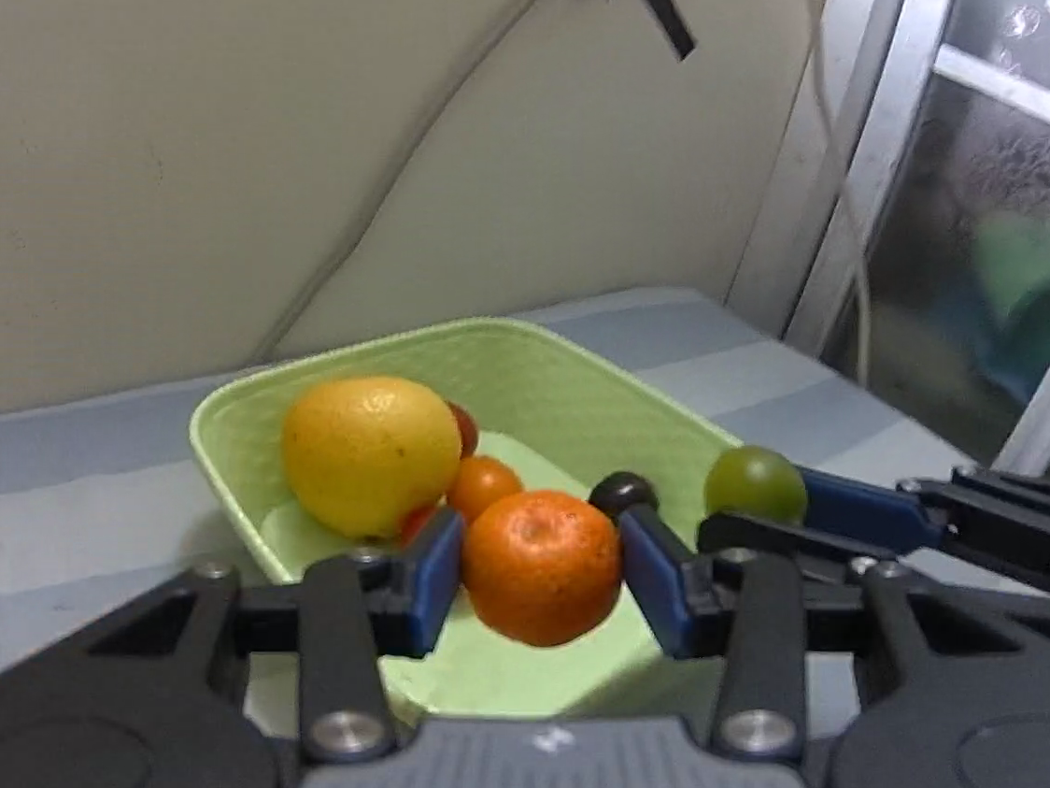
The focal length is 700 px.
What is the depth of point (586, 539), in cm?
13.6
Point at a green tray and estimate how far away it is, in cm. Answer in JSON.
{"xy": [612, 398], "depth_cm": 30.4}
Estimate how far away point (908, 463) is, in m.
0.383
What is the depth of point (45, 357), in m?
0.276
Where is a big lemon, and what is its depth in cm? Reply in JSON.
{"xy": [371, 454], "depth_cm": 22.1}
